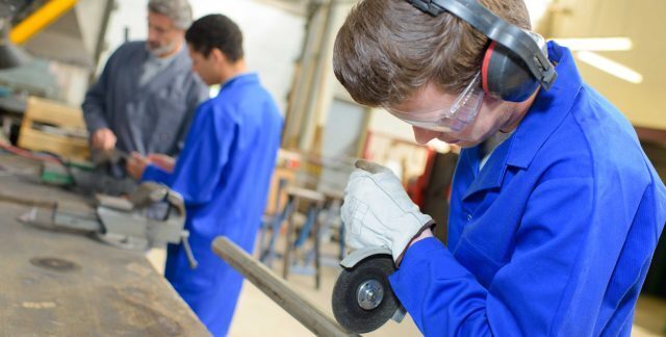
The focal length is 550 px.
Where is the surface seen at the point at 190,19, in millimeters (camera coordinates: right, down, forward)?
(-646, -679, 2520)

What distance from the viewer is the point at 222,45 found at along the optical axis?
80.0 inches

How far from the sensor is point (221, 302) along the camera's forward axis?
2066 millimetres

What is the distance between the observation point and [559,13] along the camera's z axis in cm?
651

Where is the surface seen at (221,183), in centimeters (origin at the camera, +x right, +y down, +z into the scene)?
(-41, 6, 203)

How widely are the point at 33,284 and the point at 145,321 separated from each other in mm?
269

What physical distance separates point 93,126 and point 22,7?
1.83ft

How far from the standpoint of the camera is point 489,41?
76 centimetres

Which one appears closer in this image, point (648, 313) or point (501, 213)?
point (501, 213)

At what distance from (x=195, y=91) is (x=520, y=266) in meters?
2.04

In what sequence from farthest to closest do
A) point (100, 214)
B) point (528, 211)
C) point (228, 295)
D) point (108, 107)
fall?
point (108, 107) → point (228, 295) → point (100, 214) → point (528, 211)

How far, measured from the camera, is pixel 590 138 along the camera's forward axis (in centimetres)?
75

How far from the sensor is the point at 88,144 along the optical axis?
2.71m

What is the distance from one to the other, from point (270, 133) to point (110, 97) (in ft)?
3.11

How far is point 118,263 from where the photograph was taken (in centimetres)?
144

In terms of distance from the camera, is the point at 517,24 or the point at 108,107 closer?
the point at 517,24

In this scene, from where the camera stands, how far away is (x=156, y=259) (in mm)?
4449

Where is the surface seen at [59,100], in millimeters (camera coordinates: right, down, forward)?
(-1966, -491, 3988)

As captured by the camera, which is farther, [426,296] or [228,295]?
[228,295]

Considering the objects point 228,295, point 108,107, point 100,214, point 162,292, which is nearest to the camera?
point 162,292

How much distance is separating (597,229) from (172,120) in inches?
82.6

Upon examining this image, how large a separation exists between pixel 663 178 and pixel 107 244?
5943 millimetres

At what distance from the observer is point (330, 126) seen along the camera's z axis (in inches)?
338
